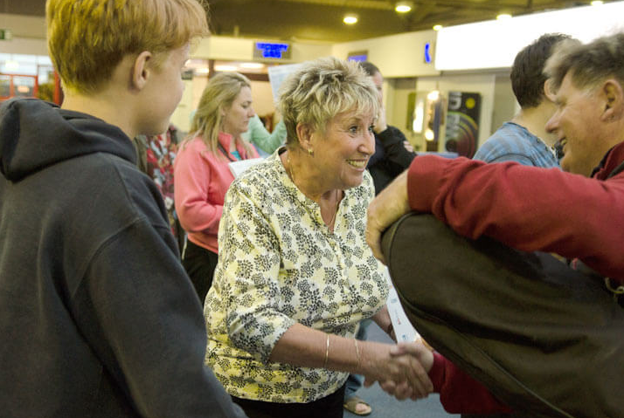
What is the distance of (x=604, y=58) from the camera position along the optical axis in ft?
3.65

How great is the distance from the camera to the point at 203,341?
105cm

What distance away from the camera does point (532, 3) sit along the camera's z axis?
8.16 meters

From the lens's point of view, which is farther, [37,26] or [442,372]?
[37,26]

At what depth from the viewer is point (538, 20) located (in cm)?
667

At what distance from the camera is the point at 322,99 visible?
6.28ft

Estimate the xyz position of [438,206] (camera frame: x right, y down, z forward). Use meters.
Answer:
(0.20, 0.00, 0.95)

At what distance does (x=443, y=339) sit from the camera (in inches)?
40.7

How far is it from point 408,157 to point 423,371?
248 centimetres

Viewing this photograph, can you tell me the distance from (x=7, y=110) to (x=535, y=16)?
6.79 m

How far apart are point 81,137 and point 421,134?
918 cm

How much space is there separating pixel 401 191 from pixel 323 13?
13383mm

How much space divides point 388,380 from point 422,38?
8902 mm

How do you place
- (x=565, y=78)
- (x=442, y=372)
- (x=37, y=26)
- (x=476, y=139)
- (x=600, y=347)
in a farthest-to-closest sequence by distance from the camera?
(x=37, y=26)
(x=476, y=139)
(x=442, y=372)
(x=565, y=78)
(x=600, y=347)

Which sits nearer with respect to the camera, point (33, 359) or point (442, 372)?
point (33, 359)

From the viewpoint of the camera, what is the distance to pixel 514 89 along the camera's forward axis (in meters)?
2.45

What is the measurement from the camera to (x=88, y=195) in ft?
3.19

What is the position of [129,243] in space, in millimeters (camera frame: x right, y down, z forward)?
(-300, 58, 975)

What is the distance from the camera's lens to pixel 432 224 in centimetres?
98

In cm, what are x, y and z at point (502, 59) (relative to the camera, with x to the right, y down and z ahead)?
(243, -190, 750)

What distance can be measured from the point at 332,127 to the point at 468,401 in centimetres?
95

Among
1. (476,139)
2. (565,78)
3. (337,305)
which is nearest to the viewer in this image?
(565,78)

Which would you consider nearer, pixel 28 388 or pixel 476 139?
pixel 28 388
